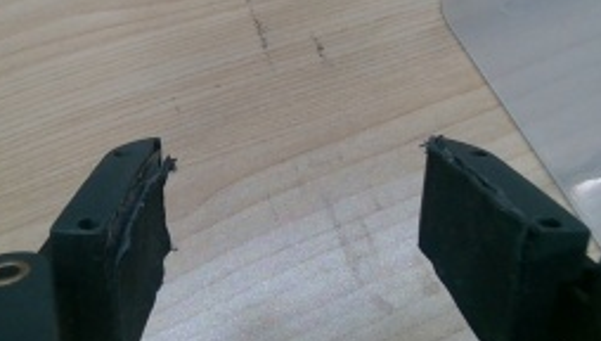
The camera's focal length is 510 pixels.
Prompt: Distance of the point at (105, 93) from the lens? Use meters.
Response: 0.207 m

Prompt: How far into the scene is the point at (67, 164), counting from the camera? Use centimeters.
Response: 19.4 cm

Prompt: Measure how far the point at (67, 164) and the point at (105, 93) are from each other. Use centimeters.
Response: 3.4 cm

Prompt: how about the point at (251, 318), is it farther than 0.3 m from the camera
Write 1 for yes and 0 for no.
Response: 0

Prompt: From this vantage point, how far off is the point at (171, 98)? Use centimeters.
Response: 20.5 cm

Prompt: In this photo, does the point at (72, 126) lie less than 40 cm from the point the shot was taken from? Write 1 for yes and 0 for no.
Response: 1

